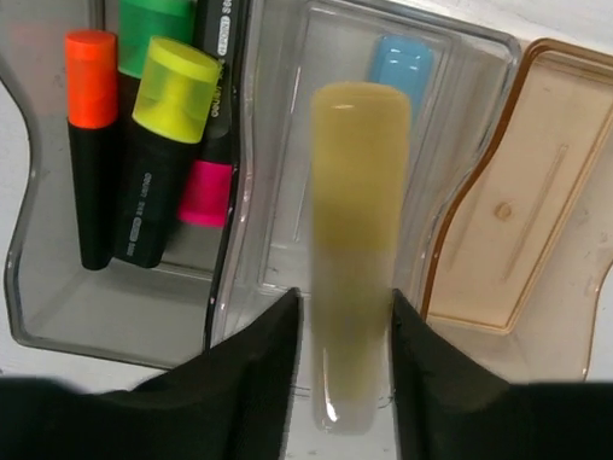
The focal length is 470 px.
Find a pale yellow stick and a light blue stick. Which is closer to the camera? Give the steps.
Pale yellow stick: pixel (358, 191), depth ≈ 13.9 cm
Light blue stick: pixel (401, 65), depth ≈ 19.8 cm
Comparison: 13.9 < 19.8
Closer: pale yellow stick
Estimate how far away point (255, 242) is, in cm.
24.4
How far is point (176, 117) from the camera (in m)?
0.18
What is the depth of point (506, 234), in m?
0.24
